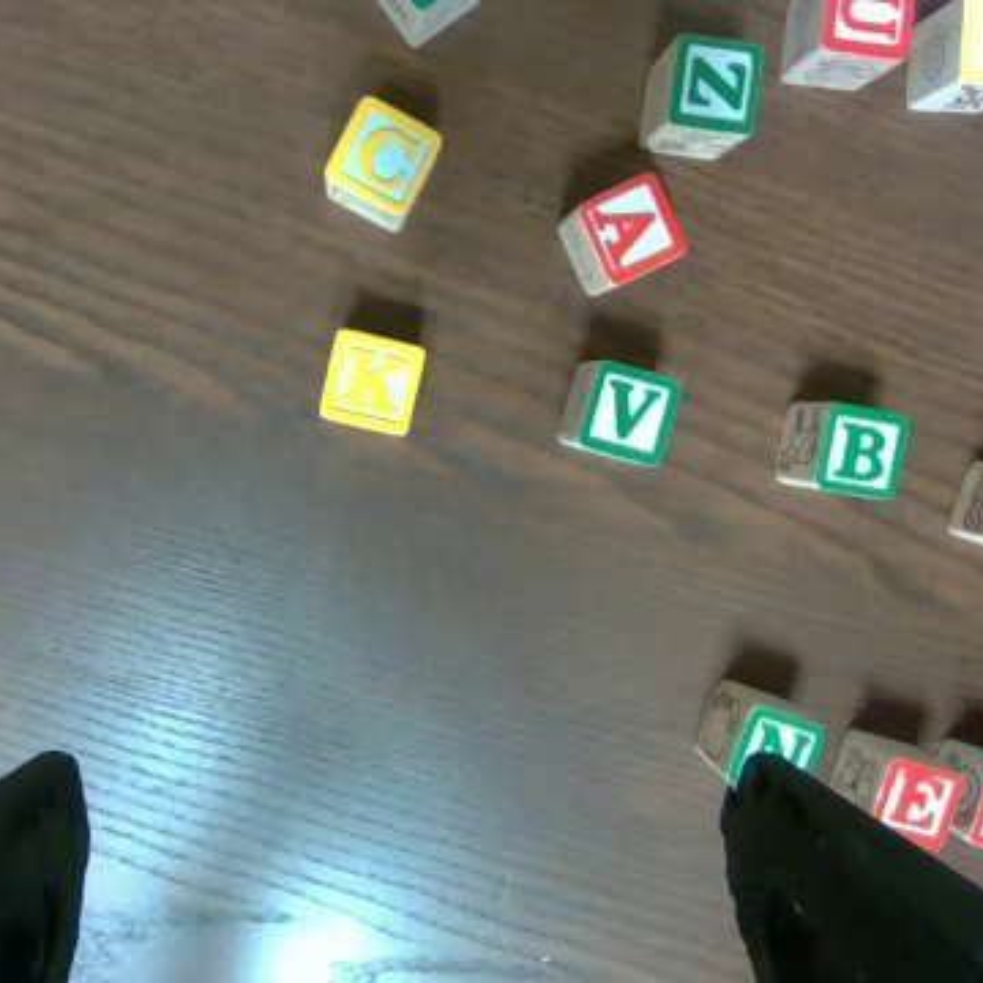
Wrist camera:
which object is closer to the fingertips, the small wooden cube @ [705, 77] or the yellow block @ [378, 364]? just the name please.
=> yellow block
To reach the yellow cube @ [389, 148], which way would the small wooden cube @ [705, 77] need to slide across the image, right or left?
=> left
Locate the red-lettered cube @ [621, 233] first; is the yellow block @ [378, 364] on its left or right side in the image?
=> left
